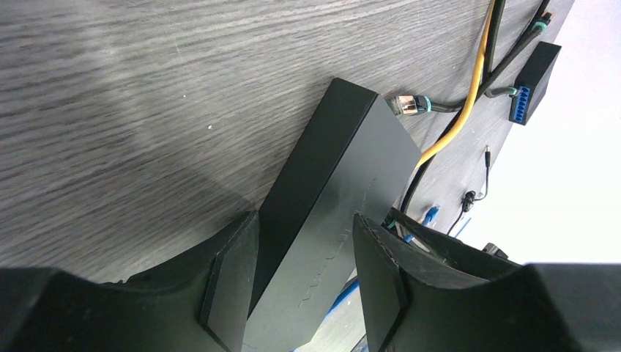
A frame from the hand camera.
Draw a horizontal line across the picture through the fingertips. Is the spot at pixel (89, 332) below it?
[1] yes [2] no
[1]
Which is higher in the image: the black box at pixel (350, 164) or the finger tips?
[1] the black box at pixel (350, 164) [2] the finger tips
[1]
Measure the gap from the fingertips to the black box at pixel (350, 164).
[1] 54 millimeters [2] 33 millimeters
[2]
